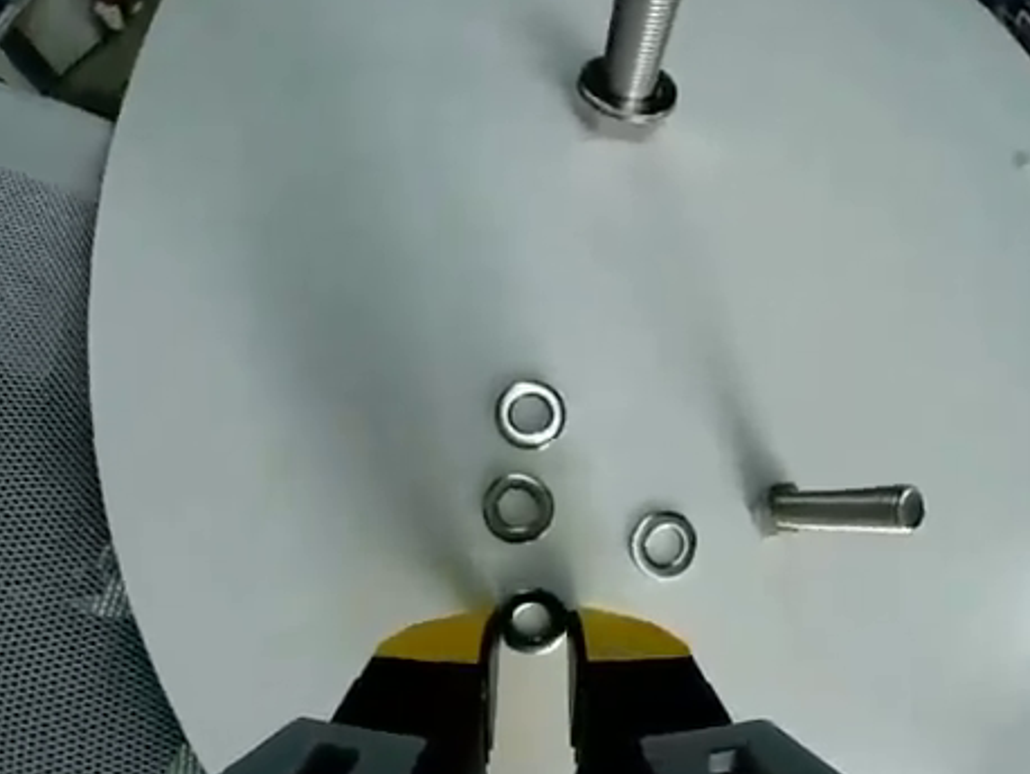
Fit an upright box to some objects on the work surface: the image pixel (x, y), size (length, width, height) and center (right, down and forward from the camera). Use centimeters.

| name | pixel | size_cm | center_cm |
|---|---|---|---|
| silver metal bolt | [891, 509] | [1.3, 0.8, 6.1] | [7.6, 2.8, 9.5] |

